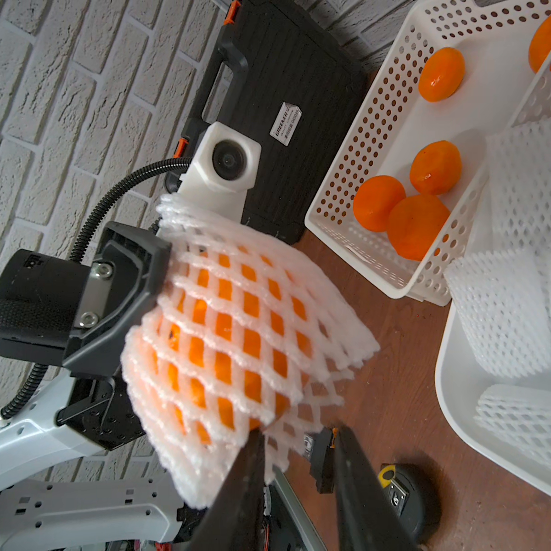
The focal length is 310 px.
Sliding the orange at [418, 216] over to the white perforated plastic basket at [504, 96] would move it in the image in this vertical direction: up.
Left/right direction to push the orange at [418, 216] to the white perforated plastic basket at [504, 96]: right.
